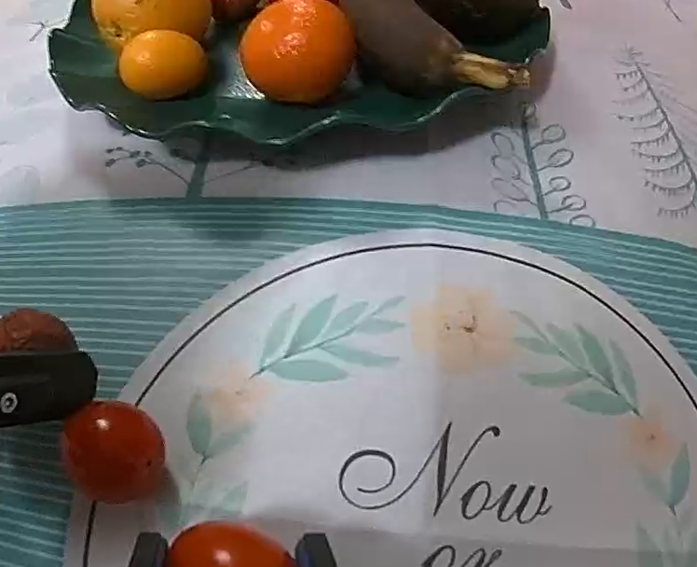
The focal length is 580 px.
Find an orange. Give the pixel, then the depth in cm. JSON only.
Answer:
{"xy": [152, 3], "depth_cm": 21.7}

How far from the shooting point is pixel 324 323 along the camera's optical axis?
0.560 feet

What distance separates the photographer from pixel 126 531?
133 millimetres

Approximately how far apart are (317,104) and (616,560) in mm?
187

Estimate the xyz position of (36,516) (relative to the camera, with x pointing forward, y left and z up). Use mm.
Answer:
(135, 88, -65)

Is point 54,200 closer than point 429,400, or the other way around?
point 429,400

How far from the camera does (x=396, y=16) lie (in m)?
0.21

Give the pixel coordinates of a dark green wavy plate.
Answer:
[228,118]

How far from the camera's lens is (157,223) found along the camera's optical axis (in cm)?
19.7

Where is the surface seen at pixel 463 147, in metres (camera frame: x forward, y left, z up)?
(0.216, -0.046, 0.054)

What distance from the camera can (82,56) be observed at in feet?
0.79

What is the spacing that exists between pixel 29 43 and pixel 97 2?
0.379ft

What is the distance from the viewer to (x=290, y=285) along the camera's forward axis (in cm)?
17.9

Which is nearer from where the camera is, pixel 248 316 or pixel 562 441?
pixel 562 441

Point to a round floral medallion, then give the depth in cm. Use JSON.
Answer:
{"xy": [415, 560], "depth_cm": 13.0}

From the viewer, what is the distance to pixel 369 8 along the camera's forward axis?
0.22m

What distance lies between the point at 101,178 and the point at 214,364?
103 millimetres

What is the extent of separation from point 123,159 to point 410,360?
0.14 metres

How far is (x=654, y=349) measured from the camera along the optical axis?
0.546 feet

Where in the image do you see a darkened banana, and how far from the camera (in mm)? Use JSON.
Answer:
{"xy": [402, 31], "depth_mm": 203}

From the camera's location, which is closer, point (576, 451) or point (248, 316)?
point (576, 451)
